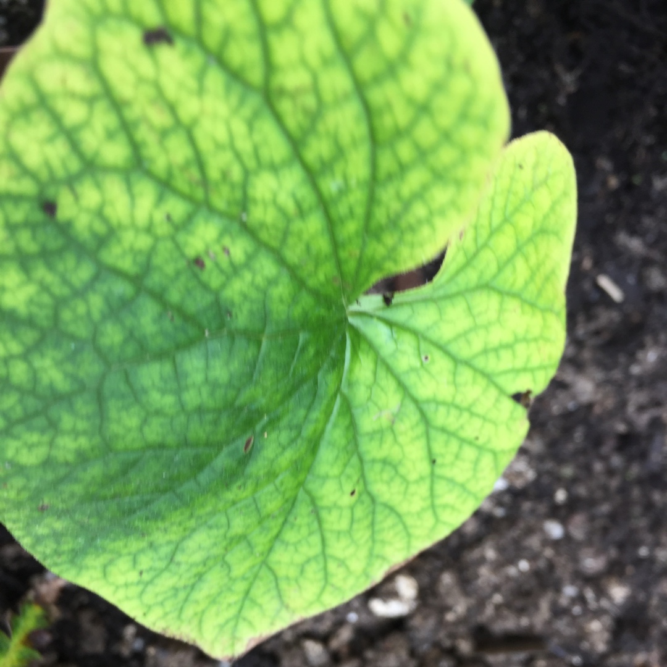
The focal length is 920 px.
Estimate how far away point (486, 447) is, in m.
0.148
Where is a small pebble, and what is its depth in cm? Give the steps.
Position in the image: (390, 608)
Endpoints: (368, 607), (414, 608)
Apparent size = √((414 - 368)² + (608 - 607)²) = 46 px
True size ≈ 1.0 cm
Depth = focal length × true size / apparent size = 920 × 1.0 / 46 = 20.0 cm
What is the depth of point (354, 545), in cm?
14.7
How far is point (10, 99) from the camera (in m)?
0.111
